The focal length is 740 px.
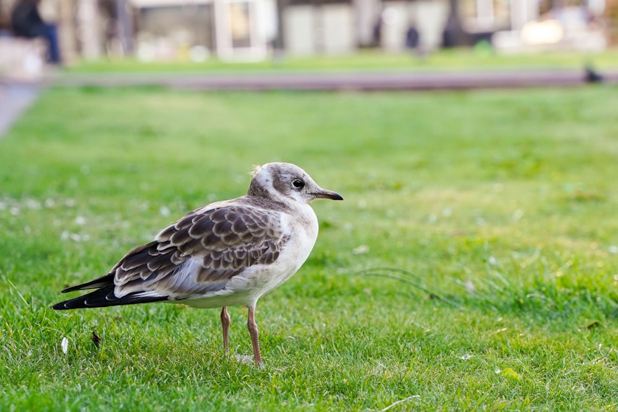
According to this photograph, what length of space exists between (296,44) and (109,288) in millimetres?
40439

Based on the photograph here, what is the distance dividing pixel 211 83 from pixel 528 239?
44.0 feet

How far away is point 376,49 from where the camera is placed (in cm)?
3781

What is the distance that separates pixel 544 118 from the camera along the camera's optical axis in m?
13.5

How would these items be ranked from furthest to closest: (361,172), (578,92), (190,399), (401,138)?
1. (578,92)
2. (401,138)
3. (361,172)
4. (190,399)

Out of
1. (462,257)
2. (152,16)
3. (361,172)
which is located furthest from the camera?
(152,16)

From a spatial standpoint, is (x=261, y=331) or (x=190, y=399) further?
(x=261, y=331)

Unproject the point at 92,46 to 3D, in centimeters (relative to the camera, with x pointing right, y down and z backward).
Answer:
(-1143, -845, -3894)

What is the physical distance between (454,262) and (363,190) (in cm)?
314

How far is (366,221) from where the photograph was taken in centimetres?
760

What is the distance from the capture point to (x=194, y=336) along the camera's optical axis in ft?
14.3

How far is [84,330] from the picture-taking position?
423 cm

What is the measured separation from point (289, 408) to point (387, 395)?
0.53 meters

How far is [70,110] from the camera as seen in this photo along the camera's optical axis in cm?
1505

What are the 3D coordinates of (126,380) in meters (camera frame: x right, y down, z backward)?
(-0.90, 0.86, -3.63)

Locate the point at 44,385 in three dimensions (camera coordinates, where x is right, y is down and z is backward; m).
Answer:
(-1.26, 0.86, -3.52)

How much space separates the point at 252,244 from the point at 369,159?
734 cm

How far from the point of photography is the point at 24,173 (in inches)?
359

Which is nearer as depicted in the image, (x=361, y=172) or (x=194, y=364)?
(x=194, y=364)

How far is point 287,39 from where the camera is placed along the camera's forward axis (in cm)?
4303

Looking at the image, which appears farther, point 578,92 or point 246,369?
point 578,92

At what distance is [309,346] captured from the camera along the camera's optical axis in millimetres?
4266

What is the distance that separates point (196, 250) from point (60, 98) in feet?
45.4
